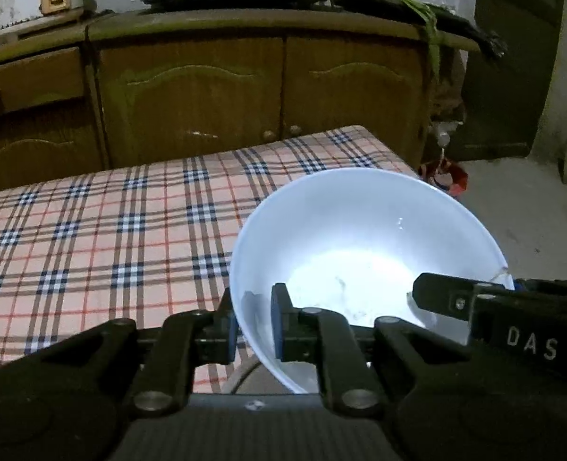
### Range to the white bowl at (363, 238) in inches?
8.5in

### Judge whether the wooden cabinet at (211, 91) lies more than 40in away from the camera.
no

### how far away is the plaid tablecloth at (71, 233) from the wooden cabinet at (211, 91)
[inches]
14.5in

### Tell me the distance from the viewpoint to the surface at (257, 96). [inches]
25.3in

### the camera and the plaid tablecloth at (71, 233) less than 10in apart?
no

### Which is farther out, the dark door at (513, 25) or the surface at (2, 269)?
the dark door at (513, 25)

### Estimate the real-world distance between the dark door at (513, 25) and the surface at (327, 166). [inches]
56.1in

